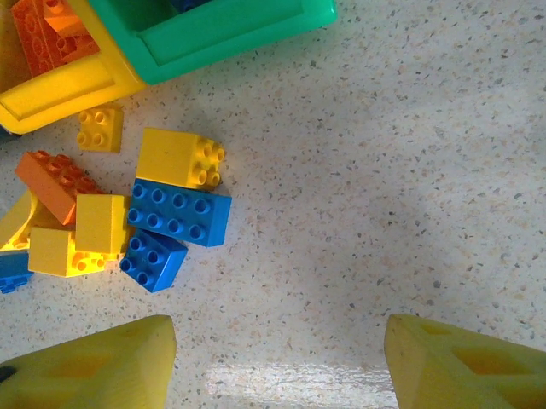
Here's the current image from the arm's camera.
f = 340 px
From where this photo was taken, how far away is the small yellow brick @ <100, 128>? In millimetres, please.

About 243 millimetres from the camera.

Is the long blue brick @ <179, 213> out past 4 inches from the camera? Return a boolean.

True

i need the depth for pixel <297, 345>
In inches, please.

Maybe 7.9 inches.

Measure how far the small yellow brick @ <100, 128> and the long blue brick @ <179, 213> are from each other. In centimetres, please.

approx 10.0 centimetres

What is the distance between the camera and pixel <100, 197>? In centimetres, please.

It's roughly 21.3 centimetres from the lens.

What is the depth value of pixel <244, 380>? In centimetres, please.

Depth: 21.1 centimetres.

